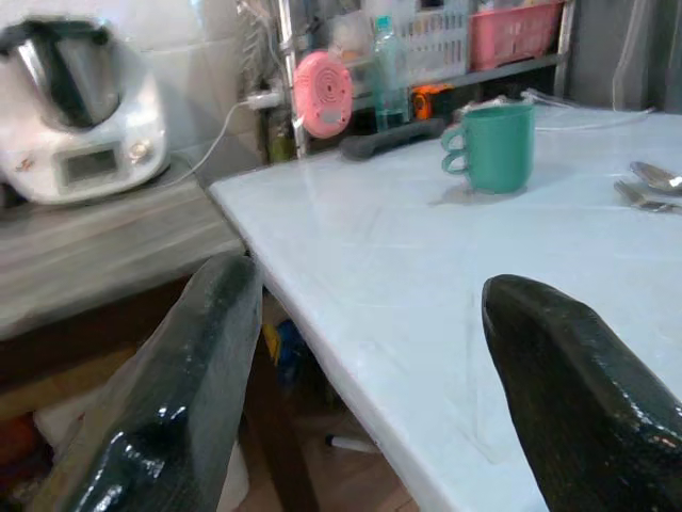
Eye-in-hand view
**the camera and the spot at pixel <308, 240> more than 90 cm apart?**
No

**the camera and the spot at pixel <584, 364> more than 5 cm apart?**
Yes

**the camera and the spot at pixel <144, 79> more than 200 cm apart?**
No

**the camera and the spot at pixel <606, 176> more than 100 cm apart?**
No

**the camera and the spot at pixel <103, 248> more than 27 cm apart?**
Yes

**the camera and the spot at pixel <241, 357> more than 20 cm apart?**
No

